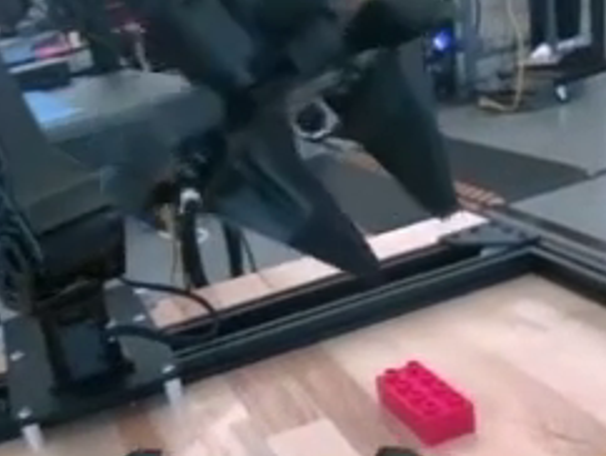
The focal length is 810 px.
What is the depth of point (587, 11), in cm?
438.8
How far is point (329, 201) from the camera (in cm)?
32.8
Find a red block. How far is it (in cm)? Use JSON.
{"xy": [426, 402], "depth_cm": 48.1}
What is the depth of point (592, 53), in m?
4.337
